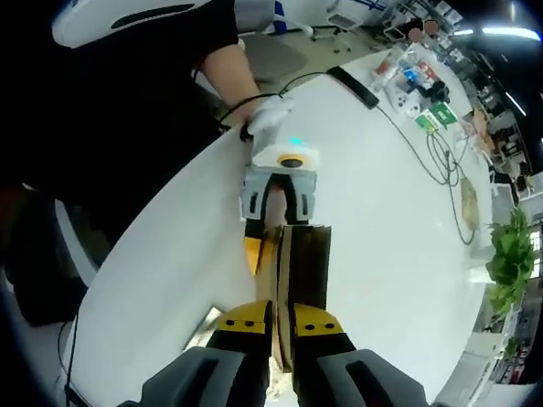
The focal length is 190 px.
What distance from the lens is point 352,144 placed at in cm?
37.7

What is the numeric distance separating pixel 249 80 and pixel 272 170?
18.4cm

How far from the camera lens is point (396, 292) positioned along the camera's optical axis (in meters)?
0.312

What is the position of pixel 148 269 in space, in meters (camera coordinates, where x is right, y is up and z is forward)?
(-0.184, -0.094, 0.233)

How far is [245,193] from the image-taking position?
0.231 metres

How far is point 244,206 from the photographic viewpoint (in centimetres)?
22.9

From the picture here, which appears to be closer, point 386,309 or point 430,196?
point 386,309

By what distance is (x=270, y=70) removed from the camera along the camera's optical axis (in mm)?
1119

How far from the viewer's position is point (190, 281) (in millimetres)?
245

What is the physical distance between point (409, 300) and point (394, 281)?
83 mm

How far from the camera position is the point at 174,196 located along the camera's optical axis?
27.0 cm

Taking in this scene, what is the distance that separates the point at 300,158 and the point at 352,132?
0.274 meters

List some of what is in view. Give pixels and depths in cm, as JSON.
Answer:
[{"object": "white round table", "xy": [378, 213], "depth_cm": 34.6}]

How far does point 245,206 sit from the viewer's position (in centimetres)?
22.9

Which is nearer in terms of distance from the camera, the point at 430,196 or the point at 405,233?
the point at 405,233

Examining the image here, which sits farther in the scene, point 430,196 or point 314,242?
point 430,196

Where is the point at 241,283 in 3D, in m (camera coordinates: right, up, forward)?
(-0.044, -0.115, 0.261)

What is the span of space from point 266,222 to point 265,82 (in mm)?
1203
